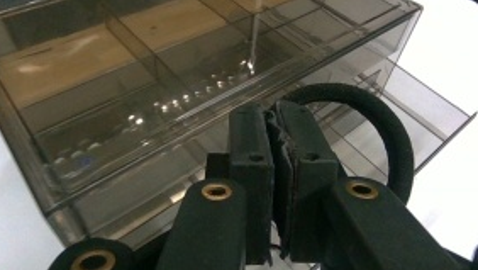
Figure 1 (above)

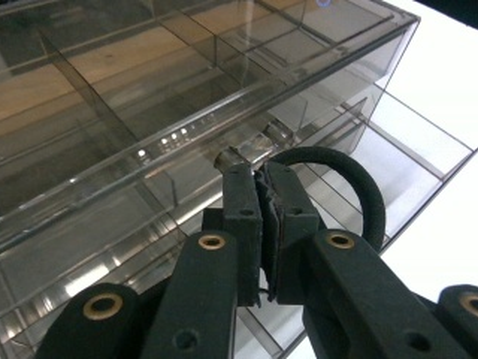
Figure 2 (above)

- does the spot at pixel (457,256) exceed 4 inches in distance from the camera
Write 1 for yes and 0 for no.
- 1
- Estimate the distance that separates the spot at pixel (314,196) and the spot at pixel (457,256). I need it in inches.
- 3.7 inches.
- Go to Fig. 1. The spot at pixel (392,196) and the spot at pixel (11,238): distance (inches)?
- 8.9 inches.
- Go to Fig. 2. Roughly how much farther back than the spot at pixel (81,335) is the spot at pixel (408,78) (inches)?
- 10.4 inches.
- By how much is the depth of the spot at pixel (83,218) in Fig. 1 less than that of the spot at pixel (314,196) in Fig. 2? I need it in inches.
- 3.5 inches.
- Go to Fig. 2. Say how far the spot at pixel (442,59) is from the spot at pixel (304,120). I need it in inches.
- 10.9 inches.
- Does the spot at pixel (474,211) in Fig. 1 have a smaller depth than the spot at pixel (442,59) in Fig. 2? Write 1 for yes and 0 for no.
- 1
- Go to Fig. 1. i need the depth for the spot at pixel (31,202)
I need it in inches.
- 9.2 inches.
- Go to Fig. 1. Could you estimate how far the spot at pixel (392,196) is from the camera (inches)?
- 2.9 inches.
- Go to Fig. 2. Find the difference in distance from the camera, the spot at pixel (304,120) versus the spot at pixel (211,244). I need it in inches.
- 3.1 inches.
